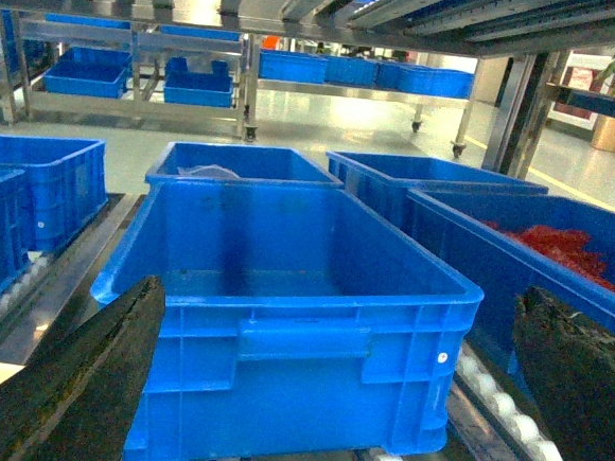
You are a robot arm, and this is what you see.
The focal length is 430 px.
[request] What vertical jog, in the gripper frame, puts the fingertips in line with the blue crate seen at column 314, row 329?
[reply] 16.6 centimeters down
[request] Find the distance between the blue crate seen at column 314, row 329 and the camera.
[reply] about 32.1 centimeters
